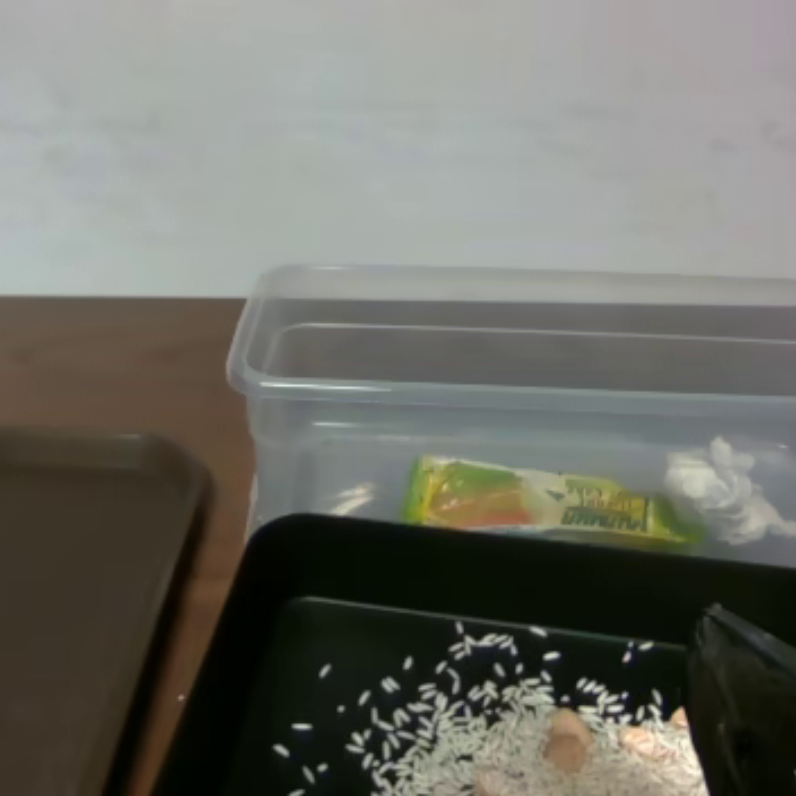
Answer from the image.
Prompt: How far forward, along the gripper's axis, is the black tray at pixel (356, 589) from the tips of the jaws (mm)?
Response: 188

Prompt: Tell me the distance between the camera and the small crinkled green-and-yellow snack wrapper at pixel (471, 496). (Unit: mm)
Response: 325

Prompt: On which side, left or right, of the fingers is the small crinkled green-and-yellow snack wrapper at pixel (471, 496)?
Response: right

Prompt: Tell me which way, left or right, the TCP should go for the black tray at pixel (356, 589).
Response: right

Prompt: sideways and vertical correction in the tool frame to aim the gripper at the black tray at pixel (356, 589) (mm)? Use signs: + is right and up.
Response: 18, -136

